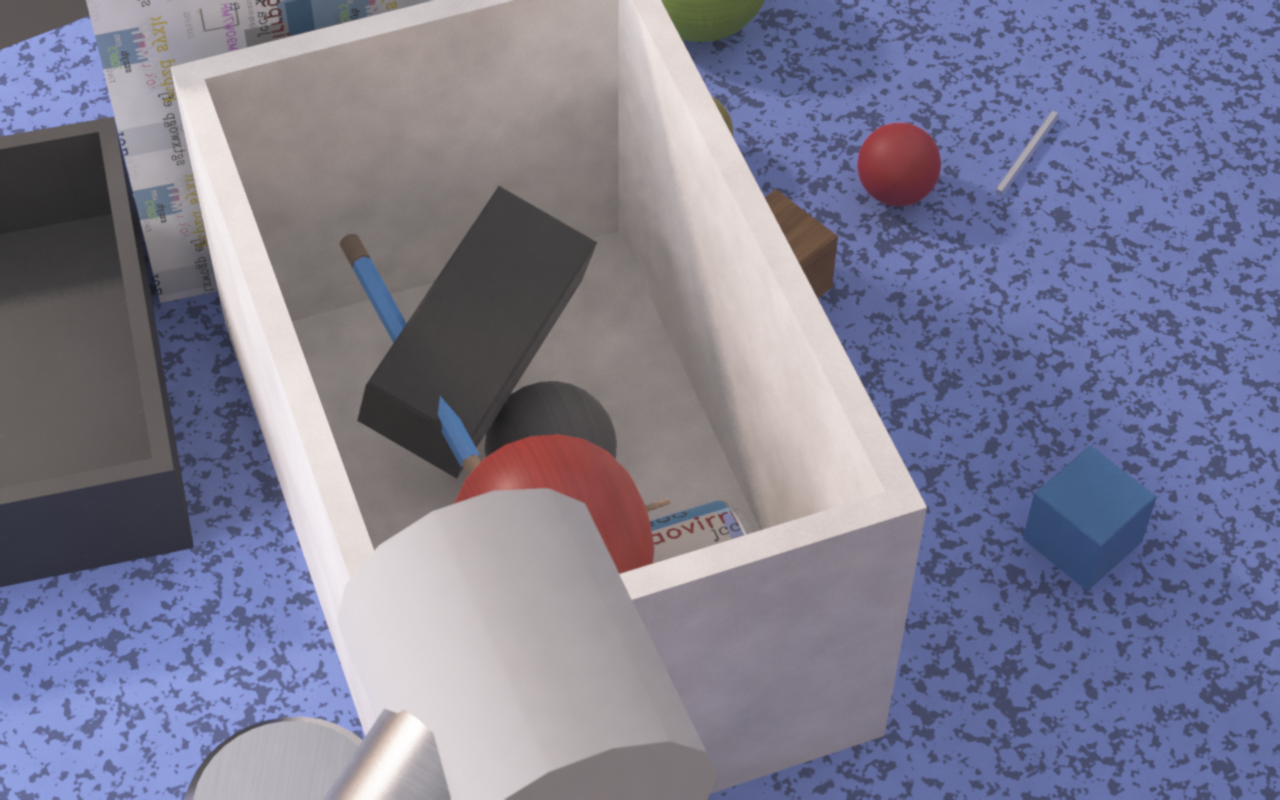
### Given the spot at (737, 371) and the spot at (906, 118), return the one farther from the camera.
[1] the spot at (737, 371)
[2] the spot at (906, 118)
[2] the spot at (906, 118)

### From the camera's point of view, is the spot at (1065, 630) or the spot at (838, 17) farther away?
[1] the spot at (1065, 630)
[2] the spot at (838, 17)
[2] the spot at (838, 17)

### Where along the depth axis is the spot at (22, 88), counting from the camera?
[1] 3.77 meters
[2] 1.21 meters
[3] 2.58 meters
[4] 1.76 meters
[2] 1.21 meters

